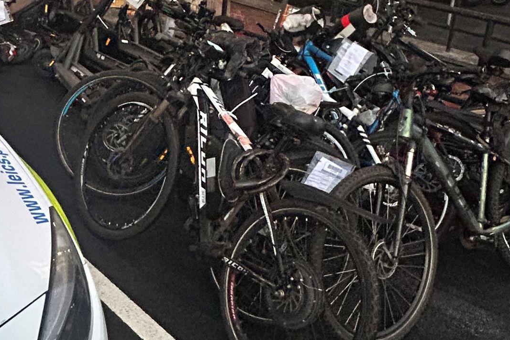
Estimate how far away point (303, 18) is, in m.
4.055
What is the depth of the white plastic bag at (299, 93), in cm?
317.6
